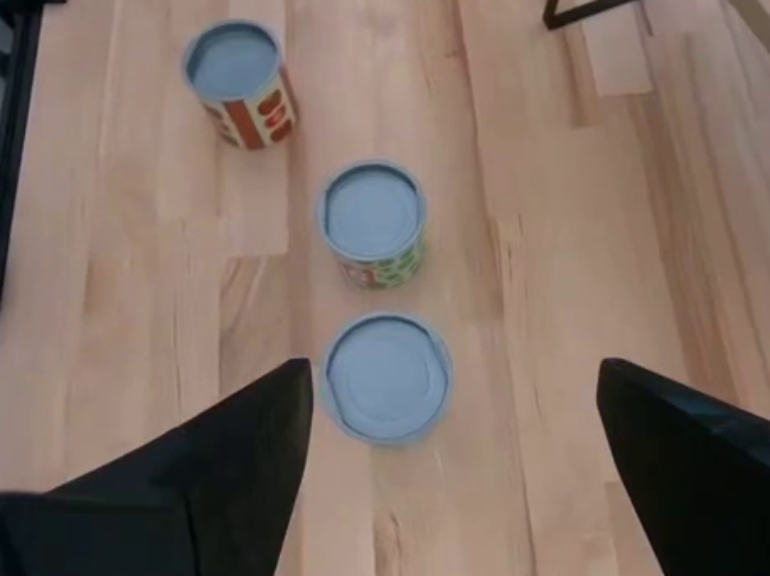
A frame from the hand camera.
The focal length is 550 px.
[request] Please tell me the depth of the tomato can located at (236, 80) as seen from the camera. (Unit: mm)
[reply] I'd say 354 millimetres.
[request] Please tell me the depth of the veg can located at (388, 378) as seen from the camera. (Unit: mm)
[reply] I'd say 268 millimetres.
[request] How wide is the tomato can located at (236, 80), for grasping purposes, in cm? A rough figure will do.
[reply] 6 centimetres
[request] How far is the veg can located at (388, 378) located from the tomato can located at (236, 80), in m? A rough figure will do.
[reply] My estimate is 0.22 metres.
